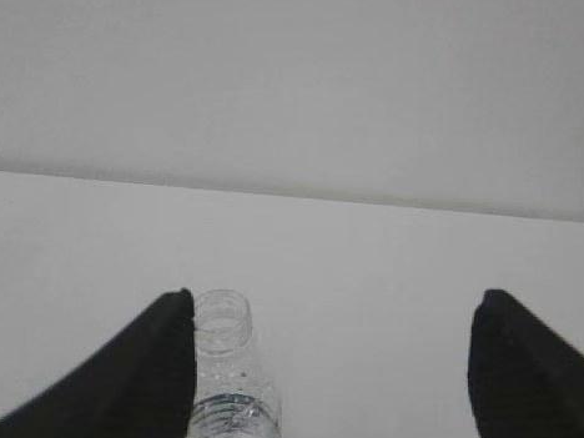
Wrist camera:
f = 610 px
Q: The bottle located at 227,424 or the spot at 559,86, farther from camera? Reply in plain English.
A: Between the bottle located at 227,424 and the spot at 559,86, the more distant from the lens is the spot at 559,86.
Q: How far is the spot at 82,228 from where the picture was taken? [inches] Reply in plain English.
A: From where the picture was taken, the spot at 82,228 is about 24.0 inches away.
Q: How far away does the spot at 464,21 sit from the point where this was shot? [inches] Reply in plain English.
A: The photo places the spot at 464,21 at a depth of 20.5 inches.
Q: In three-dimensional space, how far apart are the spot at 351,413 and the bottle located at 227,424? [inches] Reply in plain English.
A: In the real scene, the spot at 351,413 and the bottle located at 227,424 are separated by 6.0 inches, point to point.
